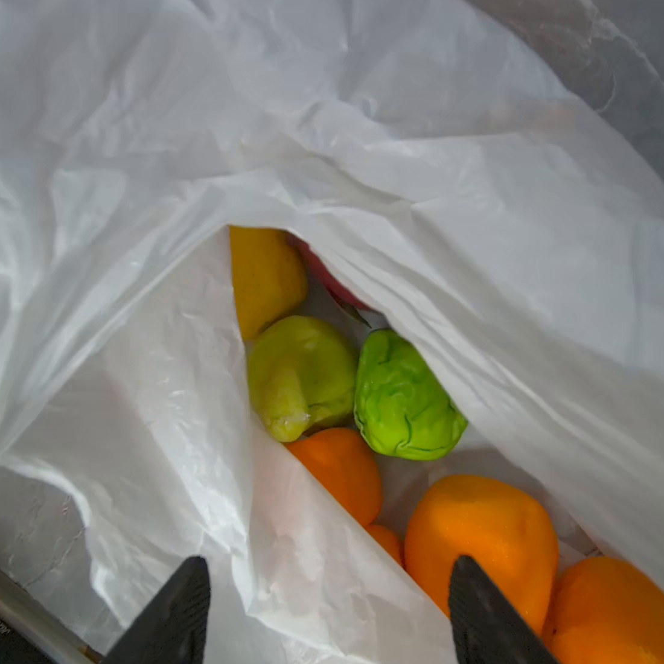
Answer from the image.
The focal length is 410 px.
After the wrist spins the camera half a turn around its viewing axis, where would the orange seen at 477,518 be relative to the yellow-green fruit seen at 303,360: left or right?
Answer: left
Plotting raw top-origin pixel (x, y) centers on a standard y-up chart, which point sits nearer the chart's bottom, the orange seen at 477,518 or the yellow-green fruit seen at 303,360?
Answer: the yellow-green fruit
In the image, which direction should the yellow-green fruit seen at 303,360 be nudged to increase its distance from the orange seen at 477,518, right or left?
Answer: left
